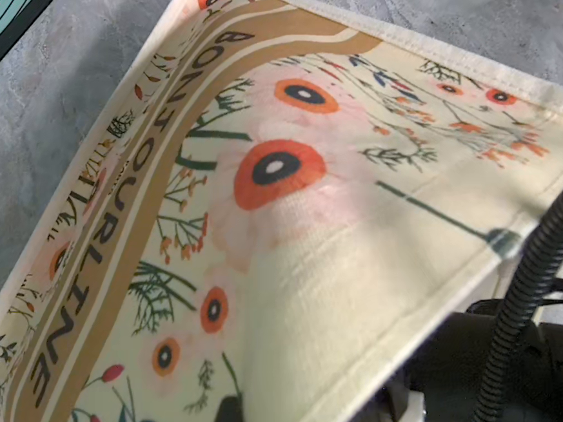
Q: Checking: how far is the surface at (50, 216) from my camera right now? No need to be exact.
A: Somewhere near 37 centimetres.
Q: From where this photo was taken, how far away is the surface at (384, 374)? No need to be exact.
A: Around 9 centimetres.
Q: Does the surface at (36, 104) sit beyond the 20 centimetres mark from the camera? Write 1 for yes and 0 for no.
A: 1
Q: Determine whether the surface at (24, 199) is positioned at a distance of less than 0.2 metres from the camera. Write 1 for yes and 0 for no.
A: 0
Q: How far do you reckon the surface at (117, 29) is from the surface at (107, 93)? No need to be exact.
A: 8 centimetres or so.
